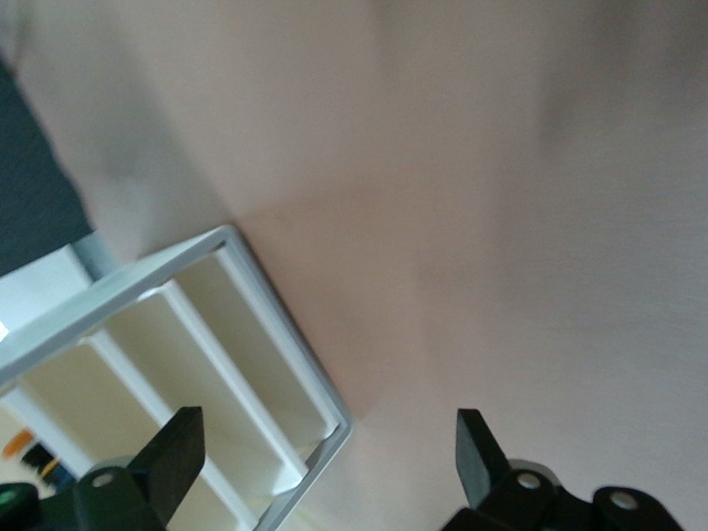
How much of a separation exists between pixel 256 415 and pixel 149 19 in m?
0.361

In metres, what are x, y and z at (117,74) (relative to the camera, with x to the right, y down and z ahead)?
(-0.236, -0.193, 0.418)

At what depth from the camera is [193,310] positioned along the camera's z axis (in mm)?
389

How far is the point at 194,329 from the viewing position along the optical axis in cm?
39.0

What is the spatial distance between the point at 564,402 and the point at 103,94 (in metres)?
0.528

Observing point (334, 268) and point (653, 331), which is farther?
point (334, 268)

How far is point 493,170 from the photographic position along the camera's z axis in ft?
0.759

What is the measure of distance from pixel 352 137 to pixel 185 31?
0.166 m

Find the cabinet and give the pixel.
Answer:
[166,366]

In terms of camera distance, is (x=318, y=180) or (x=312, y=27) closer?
(x=312, y=27)

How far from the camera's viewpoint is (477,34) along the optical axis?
7.87 inches

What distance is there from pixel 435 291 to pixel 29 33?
0.547 metres

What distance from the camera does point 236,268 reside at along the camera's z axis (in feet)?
1.420

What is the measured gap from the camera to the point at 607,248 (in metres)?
0.216

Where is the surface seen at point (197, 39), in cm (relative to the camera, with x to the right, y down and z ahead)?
(-12.0, -17.4, 32.0)

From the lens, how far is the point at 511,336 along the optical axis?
287mm

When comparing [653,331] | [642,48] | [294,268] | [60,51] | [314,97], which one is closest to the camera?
[642,48]

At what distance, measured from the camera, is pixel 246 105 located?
0.326 meters
